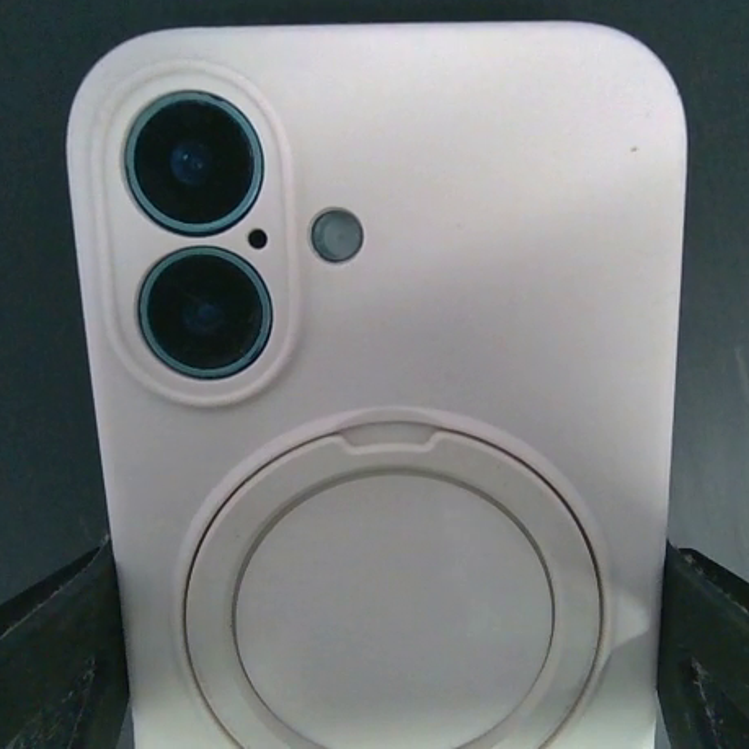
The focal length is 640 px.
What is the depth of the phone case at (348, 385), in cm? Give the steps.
True size ≈ 7.5 cm
Opposite edges: (93, 385), (673, 385)
Apparent size = 673 − 93 = 580 px
Depth = focal length × true size / apparent size = 640 × 7.5 / 580 = 8.3 cm
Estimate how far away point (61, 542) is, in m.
0.102
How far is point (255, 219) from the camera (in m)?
0.078
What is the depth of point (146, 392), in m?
0.081
